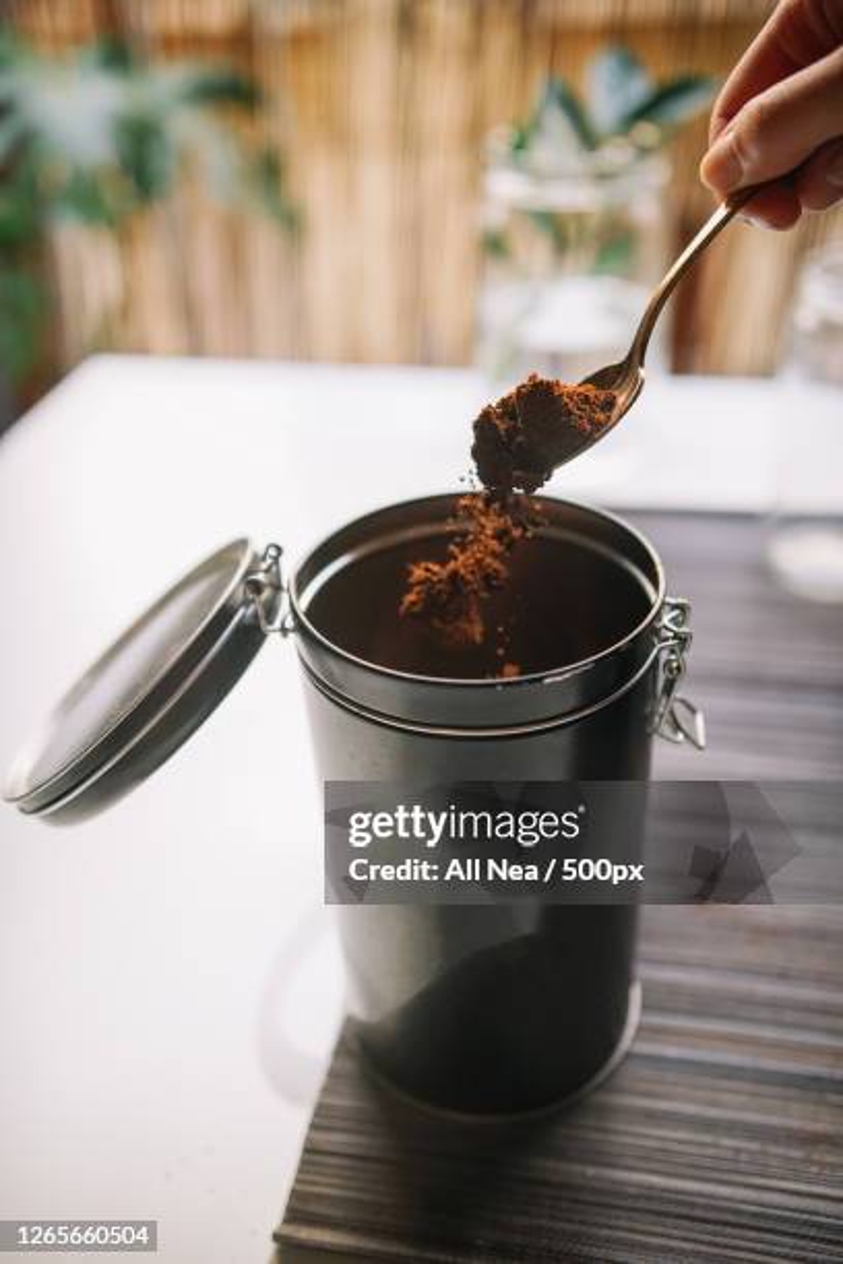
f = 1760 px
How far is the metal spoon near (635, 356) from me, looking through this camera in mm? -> 563
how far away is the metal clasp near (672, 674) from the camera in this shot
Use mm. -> 514
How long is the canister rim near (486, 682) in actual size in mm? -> 98
